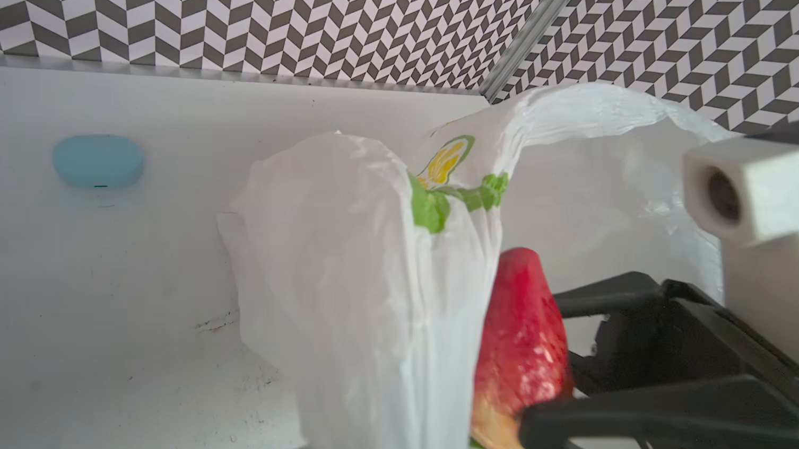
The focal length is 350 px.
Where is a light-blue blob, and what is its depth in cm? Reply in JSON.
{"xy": [97, 161], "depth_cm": 30.8}
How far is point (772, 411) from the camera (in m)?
0.110
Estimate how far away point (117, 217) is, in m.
0.303
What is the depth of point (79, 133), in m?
0.332
